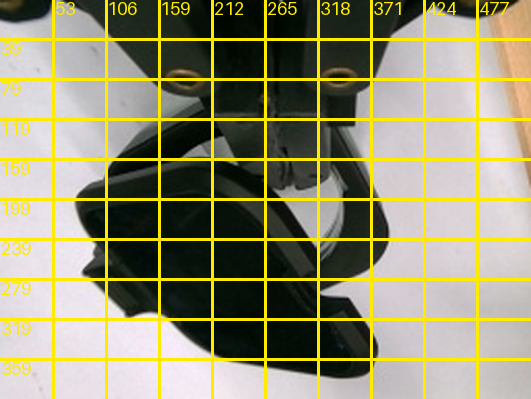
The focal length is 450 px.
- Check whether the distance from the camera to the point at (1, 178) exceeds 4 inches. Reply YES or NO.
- YES
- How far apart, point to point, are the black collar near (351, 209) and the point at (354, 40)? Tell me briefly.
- Roughly 3.3 inches.
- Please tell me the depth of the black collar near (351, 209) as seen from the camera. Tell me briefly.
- 5.5 inches from the camera.
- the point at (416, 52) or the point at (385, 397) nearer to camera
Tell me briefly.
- It looks like the point at (416, 52) is nearer.
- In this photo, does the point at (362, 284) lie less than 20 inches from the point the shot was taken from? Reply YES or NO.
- YES
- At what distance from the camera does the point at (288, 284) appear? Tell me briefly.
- Maybe 4.9 inches.
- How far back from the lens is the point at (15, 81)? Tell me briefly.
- Looks like 8.3 inches.
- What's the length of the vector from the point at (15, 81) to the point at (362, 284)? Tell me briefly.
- Roughly 7.8 inches.
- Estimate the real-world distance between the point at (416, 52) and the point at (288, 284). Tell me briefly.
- approx 4.9 inches
